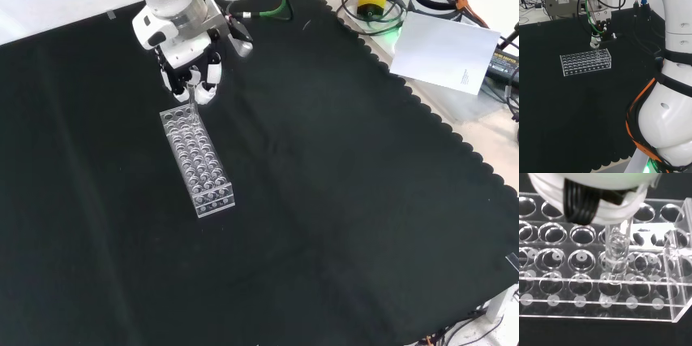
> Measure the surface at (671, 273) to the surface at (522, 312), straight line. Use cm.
13 cm.
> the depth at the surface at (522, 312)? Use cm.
25 cm.
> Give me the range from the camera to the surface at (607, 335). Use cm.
25 cm.
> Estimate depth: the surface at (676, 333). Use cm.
26 cm.
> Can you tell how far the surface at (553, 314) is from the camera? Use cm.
26 cm.
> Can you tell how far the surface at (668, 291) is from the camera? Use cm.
27 cm.
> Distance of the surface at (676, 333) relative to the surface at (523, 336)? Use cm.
14 cm.
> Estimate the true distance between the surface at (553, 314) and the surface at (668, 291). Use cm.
11 cm.
